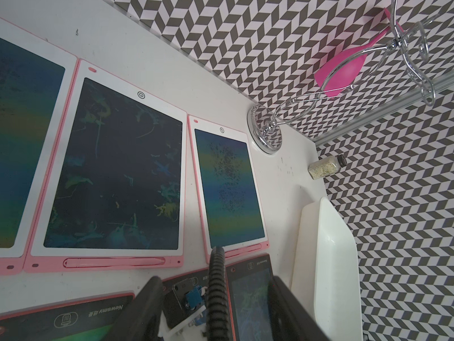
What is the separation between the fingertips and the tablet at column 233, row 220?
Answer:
around 32.4 cm
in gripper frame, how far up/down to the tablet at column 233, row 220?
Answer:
17.1 cm down
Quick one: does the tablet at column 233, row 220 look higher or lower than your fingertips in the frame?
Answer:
higher
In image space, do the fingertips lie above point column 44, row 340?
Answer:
yes
